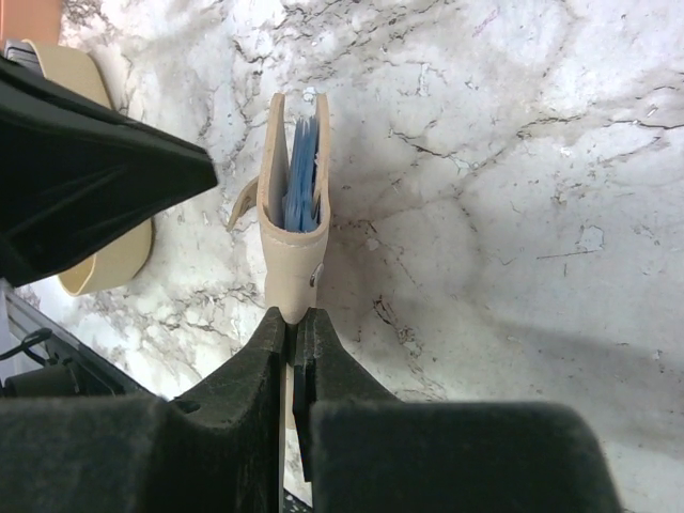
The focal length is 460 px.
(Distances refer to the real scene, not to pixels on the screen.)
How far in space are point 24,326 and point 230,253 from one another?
516 mm

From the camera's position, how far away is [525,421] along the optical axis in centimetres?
3.3

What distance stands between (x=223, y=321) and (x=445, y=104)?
0.18 meters

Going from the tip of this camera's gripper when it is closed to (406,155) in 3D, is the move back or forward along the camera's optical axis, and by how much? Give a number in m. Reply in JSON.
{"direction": "forward", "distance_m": 0.032}

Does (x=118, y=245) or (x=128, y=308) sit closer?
(x=118, y=245)

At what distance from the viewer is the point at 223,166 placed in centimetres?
25.9

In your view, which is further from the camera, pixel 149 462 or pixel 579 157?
pixel 579 157

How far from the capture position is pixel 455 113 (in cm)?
16.5

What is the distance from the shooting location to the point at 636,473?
0.14 meters

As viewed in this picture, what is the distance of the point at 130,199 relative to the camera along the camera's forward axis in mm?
175

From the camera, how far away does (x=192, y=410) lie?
0.07 m

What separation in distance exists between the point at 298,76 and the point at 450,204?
0.10m

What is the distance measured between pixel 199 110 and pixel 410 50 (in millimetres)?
144

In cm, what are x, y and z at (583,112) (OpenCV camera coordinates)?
(7.1, -4.2, 13.9)

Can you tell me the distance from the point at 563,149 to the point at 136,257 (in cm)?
27.5

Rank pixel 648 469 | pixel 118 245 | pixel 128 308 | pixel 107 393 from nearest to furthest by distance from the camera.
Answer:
pixel 648 469 → pixel 118 245 → pixel 128 308 → pixel 107 393

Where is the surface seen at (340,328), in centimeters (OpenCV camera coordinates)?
(-0.1, 3.4, 21.6)

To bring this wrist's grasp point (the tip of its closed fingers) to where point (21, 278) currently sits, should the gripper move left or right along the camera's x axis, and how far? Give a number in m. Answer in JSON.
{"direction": "left", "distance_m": 0.100}

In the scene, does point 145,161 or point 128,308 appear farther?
point 128,308

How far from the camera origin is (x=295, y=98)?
0.21 metres

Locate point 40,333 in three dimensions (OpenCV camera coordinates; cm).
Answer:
(-36.0, 9.2, 53.1)

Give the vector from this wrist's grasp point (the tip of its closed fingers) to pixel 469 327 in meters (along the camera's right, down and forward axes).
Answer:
(0.061, 0.007, 0.025)

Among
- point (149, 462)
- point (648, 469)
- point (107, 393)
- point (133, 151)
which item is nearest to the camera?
point (149, 462)

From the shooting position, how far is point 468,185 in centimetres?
16.6

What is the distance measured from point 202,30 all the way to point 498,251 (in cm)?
20.3

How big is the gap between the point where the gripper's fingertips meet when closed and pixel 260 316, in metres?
0.11

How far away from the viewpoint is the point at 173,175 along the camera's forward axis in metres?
0.18
